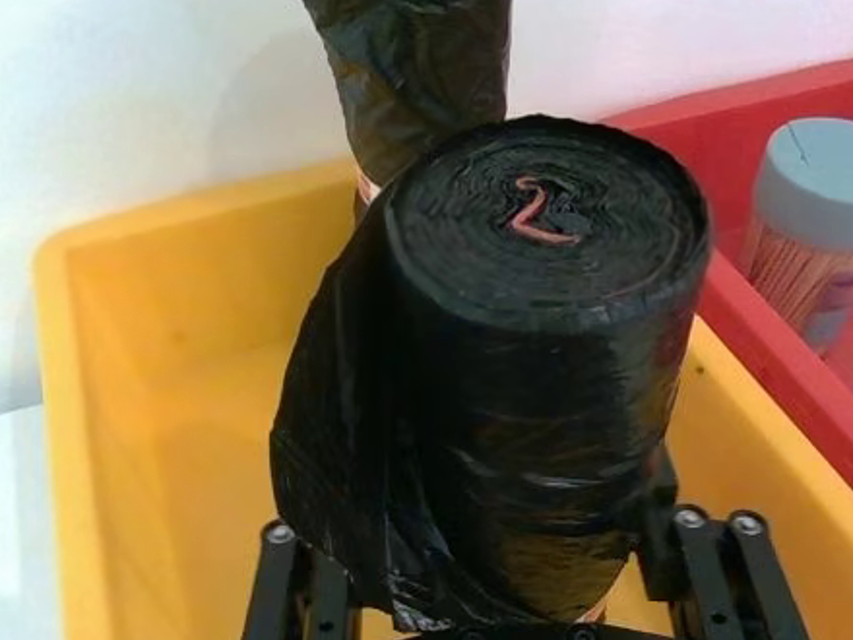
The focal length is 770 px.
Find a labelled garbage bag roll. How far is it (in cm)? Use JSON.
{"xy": [411, 6], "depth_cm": 16.7}
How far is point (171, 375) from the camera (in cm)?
28.8
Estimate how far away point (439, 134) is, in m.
0.20
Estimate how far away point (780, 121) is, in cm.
30.7
